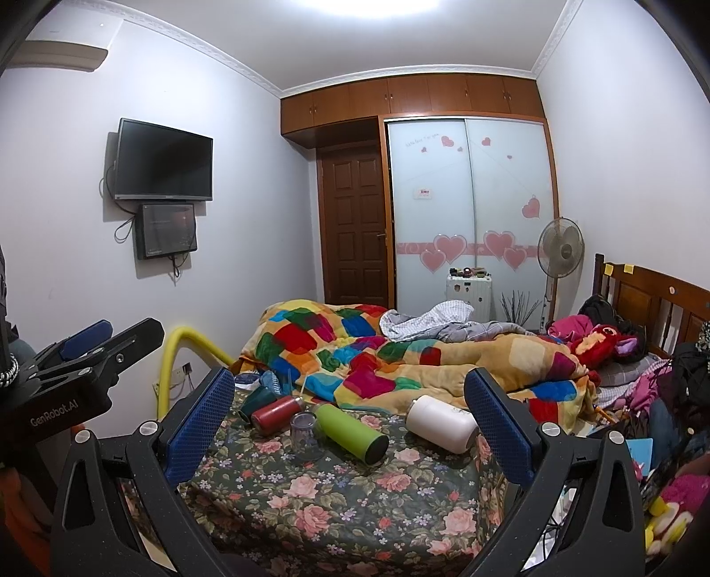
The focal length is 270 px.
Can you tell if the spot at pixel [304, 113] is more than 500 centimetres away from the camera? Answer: Nope.
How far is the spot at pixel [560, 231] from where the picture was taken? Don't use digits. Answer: One hundred forty-one centimetres.
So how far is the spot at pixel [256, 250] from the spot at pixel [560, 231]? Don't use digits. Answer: Two hundred thirty-four centimetres.
